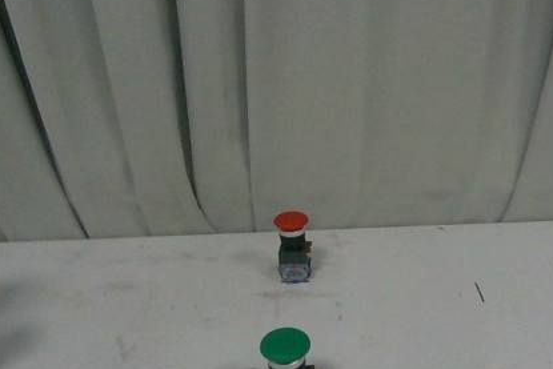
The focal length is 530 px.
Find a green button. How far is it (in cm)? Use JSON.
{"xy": [284, 347], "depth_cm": 40.0}
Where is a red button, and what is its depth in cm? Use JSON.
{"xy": [292, 220], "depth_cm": 58.8}
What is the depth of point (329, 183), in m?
0.675
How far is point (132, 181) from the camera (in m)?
0.666
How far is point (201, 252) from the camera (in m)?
0.684
